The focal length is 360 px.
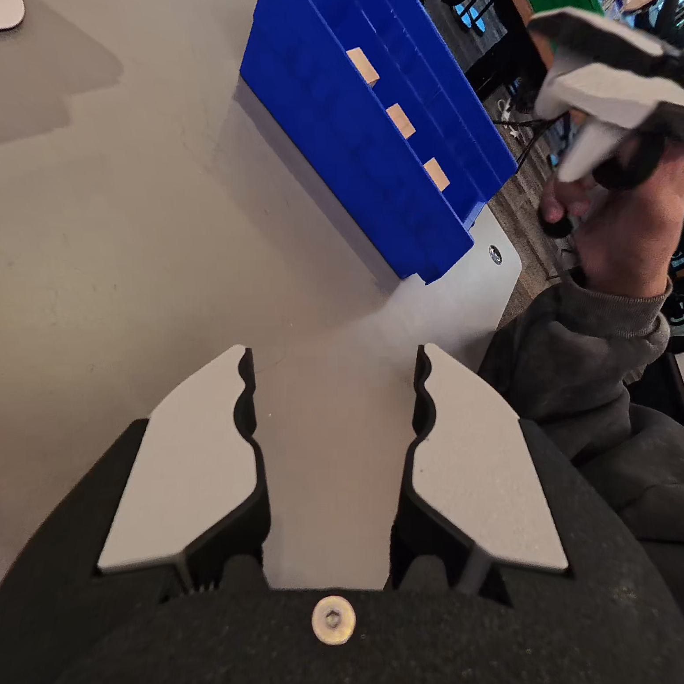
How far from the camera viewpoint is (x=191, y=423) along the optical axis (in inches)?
3.41

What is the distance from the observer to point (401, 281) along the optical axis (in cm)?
43.3

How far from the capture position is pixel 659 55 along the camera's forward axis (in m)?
0.250

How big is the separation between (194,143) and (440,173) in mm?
306

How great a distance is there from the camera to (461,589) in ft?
0.208

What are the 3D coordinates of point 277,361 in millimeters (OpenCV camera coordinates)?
(-55, 18, 298)

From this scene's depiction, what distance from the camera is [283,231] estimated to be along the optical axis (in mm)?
347

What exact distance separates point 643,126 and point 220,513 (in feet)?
0.966

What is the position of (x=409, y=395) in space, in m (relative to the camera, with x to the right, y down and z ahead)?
(0.072, 0.060, 0.380)

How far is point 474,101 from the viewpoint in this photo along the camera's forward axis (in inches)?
18.17

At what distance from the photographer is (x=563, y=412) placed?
1.406 feet

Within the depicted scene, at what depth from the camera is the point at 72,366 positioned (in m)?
0.213

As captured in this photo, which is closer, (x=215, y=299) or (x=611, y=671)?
(x=611, y=671)

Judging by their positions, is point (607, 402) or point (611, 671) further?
point (607, 402)

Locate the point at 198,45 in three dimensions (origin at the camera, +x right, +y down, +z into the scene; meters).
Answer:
(-0.134, -0.272, 0.356)

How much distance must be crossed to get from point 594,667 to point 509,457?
38 millimetres

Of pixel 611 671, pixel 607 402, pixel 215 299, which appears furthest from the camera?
pixel 607 402

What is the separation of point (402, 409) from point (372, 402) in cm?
4.0

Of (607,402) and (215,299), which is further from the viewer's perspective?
(607,402)

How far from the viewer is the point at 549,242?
290.4 cm

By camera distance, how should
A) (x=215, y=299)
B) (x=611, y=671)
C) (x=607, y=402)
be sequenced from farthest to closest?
(x=607, y=402)
(x=215, y=299)
(x=611, y=671)

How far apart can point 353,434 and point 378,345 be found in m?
0.102

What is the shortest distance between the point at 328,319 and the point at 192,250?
0.131 metres
